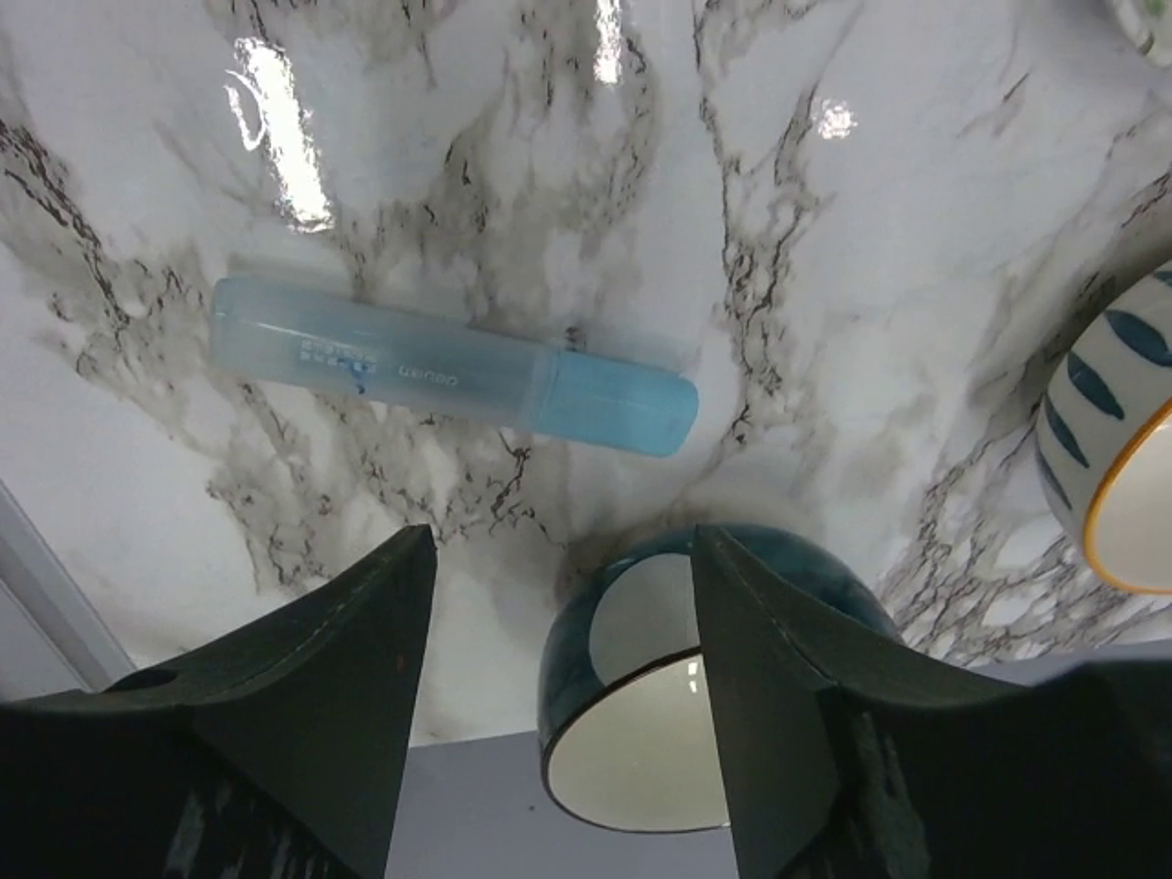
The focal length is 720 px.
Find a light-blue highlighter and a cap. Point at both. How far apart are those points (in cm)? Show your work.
Light-blue highlighter: pixel (385, 358), depth ≈ 16.5 cm
Cap: pixel (623, 398), depth ≈ 18.2 cm
Difference in the image plane ≈ 5.6 cm
Depth difference = 18.2 − 16.5 = 1.7 cm
Distance = √(difference in the image plane² + depth difference²) = √(5.6² + 1.7²) = 5.9 cm
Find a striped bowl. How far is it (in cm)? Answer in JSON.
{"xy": [1119, 440], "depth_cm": 17.0}
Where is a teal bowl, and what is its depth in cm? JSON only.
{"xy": [632, 638], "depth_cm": 18.3}
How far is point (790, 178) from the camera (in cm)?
16.8
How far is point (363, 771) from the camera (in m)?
0.101
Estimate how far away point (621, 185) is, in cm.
16.3
